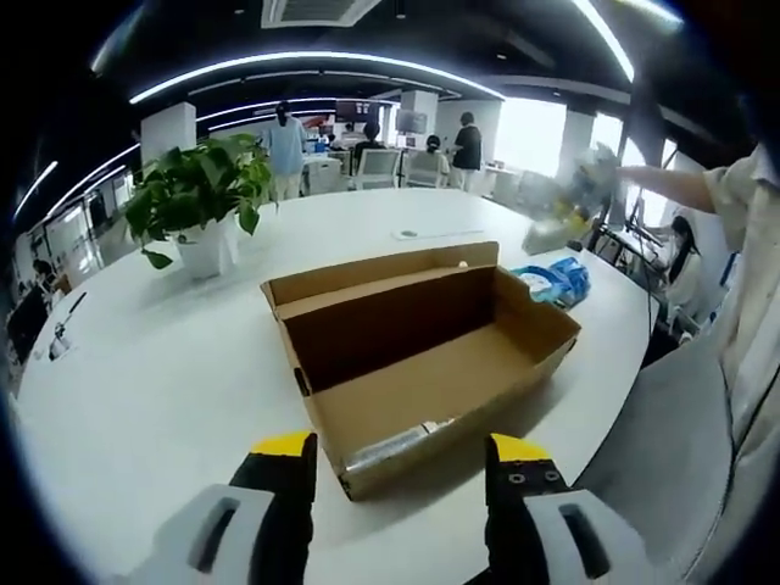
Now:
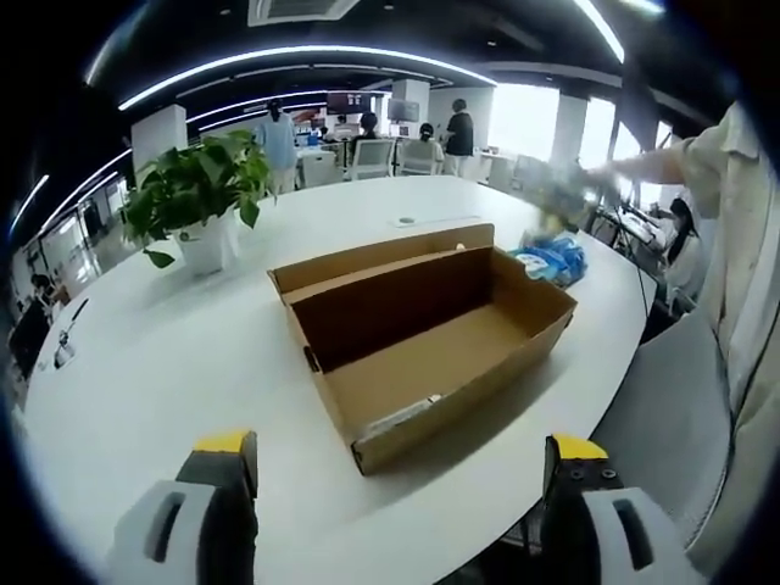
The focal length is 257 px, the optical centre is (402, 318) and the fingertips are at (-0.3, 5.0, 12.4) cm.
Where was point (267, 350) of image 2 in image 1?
[261, 361]
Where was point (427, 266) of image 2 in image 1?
[428, 284]
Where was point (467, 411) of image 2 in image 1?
[463, 438]
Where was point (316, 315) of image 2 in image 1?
[308, 333]
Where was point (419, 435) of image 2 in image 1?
[411, 463]
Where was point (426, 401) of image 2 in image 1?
[420, 428]
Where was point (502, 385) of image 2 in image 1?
[500, 412]
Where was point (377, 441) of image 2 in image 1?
[365, 474]
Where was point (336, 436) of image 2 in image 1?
[325, 459]
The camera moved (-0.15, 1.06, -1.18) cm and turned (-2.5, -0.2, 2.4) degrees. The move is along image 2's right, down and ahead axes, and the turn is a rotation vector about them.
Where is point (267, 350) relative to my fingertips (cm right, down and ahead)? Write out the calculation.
In image 1: (261, 361)
Lens distortion: too large to triangulate
Estimated depth ≈ 30.1 cm
Right of the camera ≈ -17.6 cm
Down from the camera ≈ 4.1 cm
From the fingertips = (right, down, depth) - fingertips = (-17.6, 4.1, 30.1) - (-0.3, 5.0, 12.4) = (-17.3, -0.9, 17.7) cm
Between the fingers? no
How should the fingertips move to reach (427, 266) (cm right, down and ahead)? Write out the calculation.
In image 1: (428, 284)
Lens distortion: small
Corrected for the turn = (428, 284) rotated by (2.5, 0.2, -2.4) degrees = (427, 271)
Parallax in y = 271 - 266 = 5 px, too small to triangulate
Estimated depth ≈ 30.6 cm
Right of the camera = (x - centre x) × depth / focal length = (427 - 402) × 30.6 / 257 = 3.0 cm
Down from the camera = (y - centre y) × depth / focal length = (266 - 318) × 30.6 / 257 = -6.2 cm
From the fingertips = (right, down, depth) - fingertips = (3.0, -6.2, 30.6) - (-0.3, 5.0, 12.4) = (3.3, -11.2, 18.2) cm
Between the fingers? no
